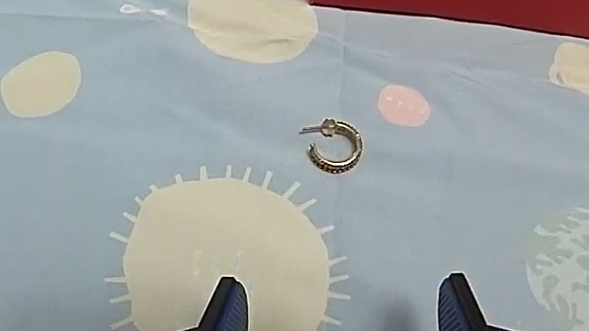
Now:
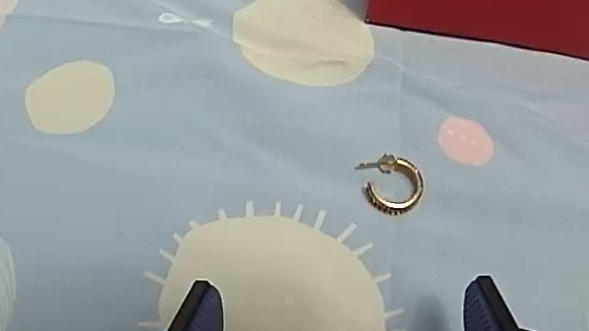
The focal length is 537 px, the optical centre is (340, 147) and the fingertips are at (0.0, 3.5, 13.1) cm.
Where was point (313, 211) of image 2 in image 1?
[260, 172]
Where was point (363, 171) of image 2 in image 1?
[307, 135]
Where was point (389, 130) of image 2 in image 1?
[331, 98]
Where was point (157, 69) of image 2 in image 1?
[118, 55]
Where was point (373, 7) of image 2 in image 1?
out of view
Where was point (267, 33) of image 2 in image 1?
[219, 18]
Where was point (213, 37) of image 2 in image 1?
[170, 24]
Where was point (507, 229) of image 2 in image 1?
[444, 184]
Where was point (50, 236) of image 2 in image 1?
[25, 208]
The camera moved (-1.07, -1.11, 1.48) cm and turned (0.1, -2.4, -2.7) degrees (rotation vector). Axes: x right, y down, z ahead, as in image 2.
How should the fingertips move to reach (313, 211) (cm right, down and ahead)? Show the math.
In image 1: (260, 172)
Lens distortion: small
Without the rotation = (260, 172) rotated by (-0.1, 2.4, 2.7) degrees = (282, 170)
Parallax in y = 170 - 211 = -41 px
Pixels from centre = 170 - 147 = 23 px
Depth = (focal length * move down - pixels from centre * move ahead) / parallax = (537 * (-1.11) - 23 * 1.48) / (-41) = (-596.07 - 34.04) / (-41) = -630.11 / (-41) = 15.4 cm
Right of the camera = (x - centre x) * depth / focal length = (313 - 340) * 15.4 / 537 = -0.8 cm
Down from the camera = (y - centre y) * depth / focal length = (211 - 147) * 15.4 / 537 = 1.8 cm
Offset = (right, down, depth) - fingertips = (-0.8, 1.8, 15.4) - (0.0, 3.5, 13.1) = (-0.8, -1.7, 2.3) cm
Would closing now pinch that exact spot? no
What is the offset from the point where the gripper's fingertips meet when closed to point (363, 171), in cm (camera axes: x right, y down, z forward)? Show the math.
In image 1: (307, 135)
Lens distortion: small
Without the rotation = (307, 135) rotated by (-0.1, 2.4, 2.7) degrees = (330, 135)
Parallax in y = 135 - 171 = -36 px
Pixels from centre = 135 - 147 = -12 px
Depth = (focal length * move down - pixels from centre * move ahead) / parallax = (537 * (-1.11) - (-12) * 1.48) / (-36) = (-596.07 - (-17.76)) / (-36) = -578.31 / (-36) = 16.1 cm
Right of the camera = (x - centre x) * depth / focal length = (363 - 340) * 16.1 / 537 = 0.7 cm
Down from the camera = (y - centre y) * depth / focal length = (171 - 147) * 16.1 / 537 = 0.7 cm
Offset = (right, down, depth) - fingertips = (0.7, 0.7, 16.1) - (0.0, 3.5, 13.1) = (0.7, -2.8, 3.0) cm
Would closing now pinch that exact spot? no
